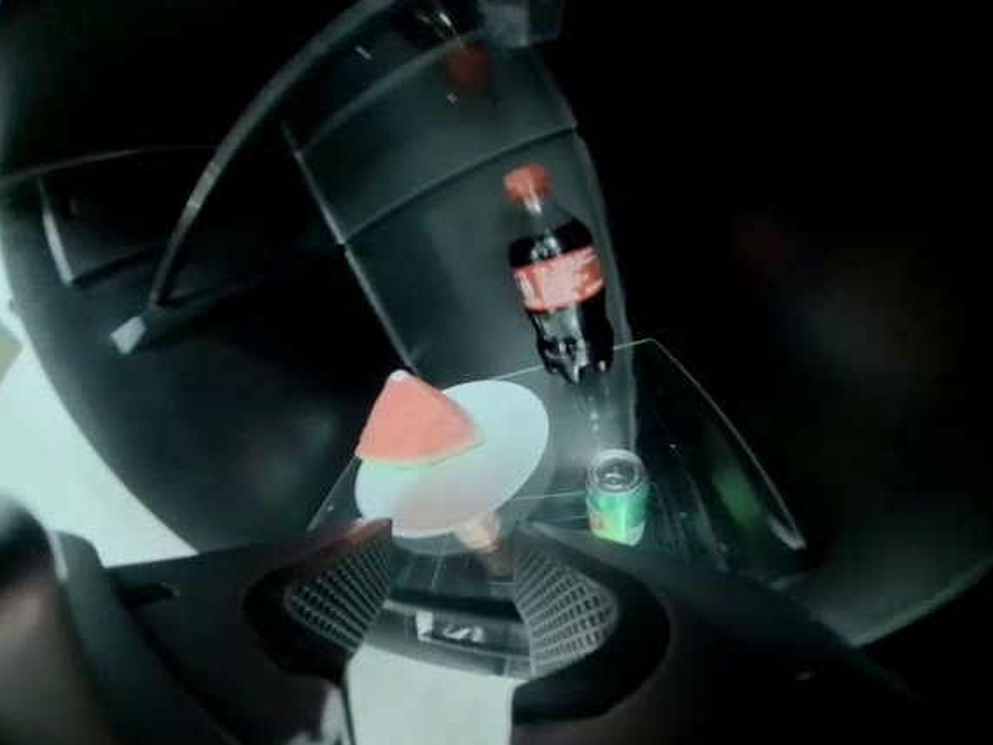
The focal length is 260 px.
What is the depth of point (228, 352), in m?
0.162
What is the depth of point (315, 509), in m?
0.205
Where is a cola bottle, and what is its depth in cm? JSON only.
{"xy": [556, 287], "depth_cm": 16.2}
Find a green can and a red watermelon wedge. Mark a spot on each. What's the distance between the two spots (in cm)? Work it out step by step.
Green can: at (616, 497), depth: about 21.6 cm
Red watermelon wedge: at (416, 424), depth: about 17.9 cm
Gap in the image plane: about 19.0 cm
Depth gap = 21.6 - 17.9 = 3.7 cm
Straight-line distance = sqrt(gap in the image plane^2 + depth gap^2) = sqrt(19.0^2 + 3.7^2) = 19.4 cm
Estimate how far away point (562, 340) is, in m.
0.187
